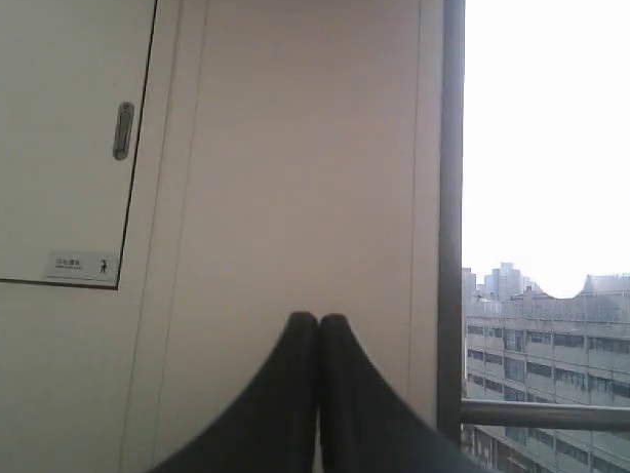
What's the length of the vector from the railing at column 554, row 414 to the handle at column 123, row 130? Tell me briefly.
Approximately 1.170 m.
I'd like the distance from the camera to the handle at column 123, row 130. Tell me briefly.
Looks like 1.104 m.
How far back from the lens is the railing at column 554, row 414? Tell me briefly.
The depth is 1.199 m.
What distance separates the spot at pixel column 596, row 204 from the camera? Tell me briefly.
I'd say 1.272 m.
